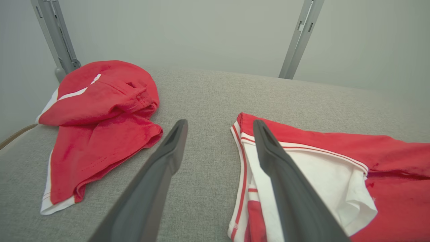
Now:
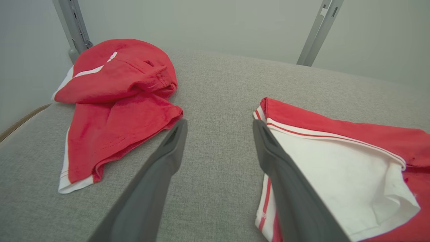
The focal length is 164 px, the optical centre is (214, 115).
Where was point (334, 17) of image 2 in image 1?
[310, 32]
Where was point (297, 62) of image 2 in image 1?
[278, 76]
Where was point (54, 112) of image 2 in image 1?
[38, 134]
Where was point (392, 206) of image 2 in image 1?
[353, 211]
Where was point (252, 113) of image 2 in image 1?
[230, 127]
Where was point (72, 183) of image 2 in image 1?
[54, 204]
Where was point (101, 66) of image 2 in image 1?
[85, 88]
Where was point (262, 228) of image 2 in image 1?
[233, 238]
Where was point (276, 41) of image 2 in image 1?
[258, 55]
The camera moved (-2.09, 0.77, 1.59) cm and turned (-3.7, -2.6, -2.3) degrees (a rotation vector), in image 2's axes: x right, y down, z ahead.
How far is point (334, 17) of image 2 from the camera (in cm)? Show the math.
In image 1: (310, 32)
Lens distortion: small
Corrected for the turn = (310, 32) rotated by (3.7, 2.6, 2.3) degrees = (328, 20)
Shift in x = 328 - 334 = -6 px, too small to triangulate
Depth by eye ~ 61.5 cm
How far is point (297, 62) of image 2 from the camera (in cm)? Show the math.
In image 1: (278, 76)
Lens distortion: small
Corrected for the turn = (278, 76) rotated by (3.7, 2.6, 2.3) degrees = (290, 67)
Shift in x = 290 - 297 = -7 px, too small to triangulate
Depth by eye ~ 74.0 cm
